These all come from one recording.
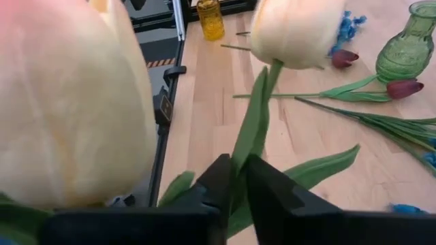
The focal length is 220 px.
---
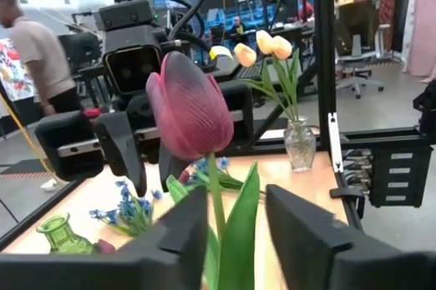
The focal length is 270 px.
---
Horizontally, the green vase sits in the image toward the left.
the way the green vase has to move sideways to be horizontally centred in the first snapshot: left.
